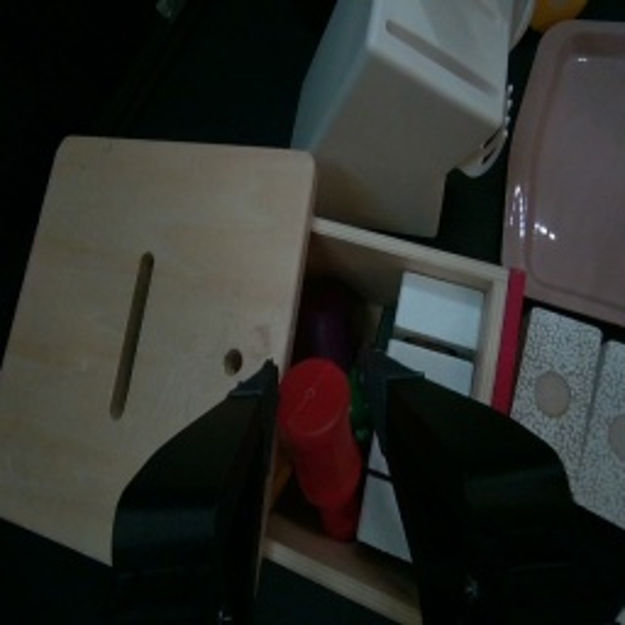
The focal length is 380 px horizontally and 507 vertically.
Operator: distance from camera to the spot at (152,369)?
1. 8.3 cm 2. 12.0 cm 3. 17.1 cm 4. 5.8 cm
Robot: 3.
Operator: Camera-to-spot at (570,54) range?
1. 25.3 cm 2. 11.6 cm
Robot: 1.
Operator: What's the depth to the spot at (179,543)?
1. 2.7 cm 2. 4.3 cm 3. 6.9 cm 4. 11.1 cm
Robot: 3.
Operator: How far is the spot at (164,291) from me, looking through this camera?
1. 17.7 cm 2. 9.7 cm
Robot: 1.
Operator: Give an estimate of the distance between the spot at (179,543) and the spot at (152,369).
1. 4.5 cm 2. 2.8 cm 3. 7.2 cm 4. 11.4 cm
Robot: 4.
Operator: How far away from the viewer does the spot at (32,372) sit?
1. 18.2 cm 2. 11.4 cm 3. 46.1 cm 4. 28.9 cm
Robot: 1.
